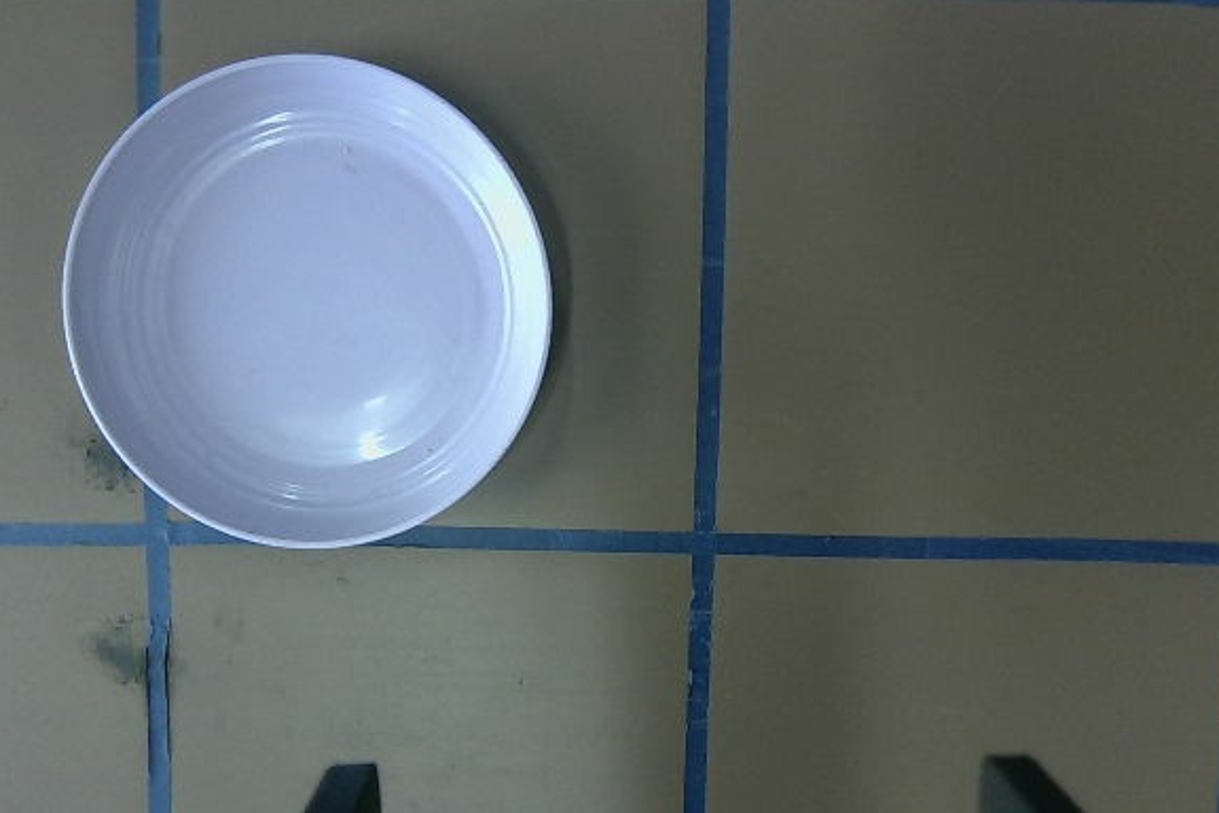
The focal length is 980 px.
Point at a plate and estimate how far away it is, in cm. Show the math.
Position in the image: (305, 299)
Edges: (307, 56), (307, 547)
Span in pixels = 547 − 56 = 491 px
True span ≈ 19.9 cm
Distance = focal length × true span / span in pixels = 980 × 19.9 / 491 = 39.7 cm
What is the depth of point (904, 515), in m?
0.43
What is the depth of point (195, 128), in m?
0.40
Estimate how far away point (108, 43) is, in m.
0.41
